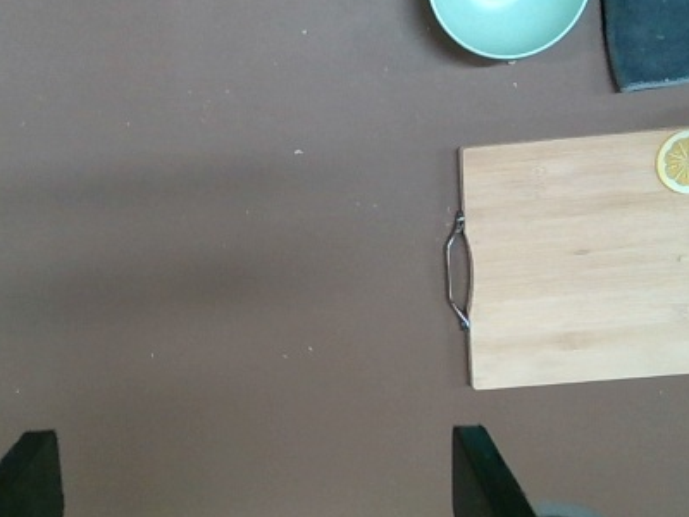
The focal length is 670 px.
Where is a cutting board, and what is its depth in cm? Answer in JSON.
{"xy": [608, 255], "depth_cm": 61.9}
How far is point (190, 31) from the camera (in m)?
0.594
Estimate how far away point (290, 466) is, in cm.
67.5
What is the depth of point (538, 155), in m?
0.604
